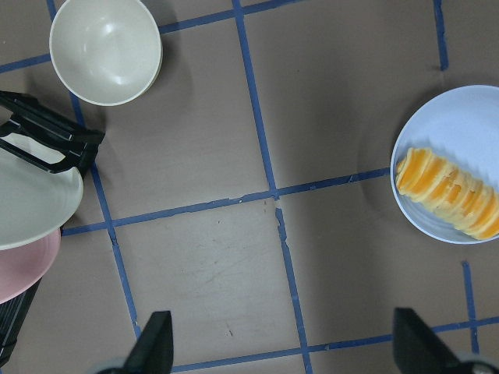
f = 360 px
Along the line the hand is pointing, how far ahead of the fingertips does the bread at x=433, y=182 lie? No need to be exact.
0.28 m in the pointing direction.

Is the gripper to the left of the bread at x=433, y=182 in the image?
Yep

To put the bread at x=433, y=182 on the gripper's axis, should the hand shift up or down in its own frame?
The gripper should go up.

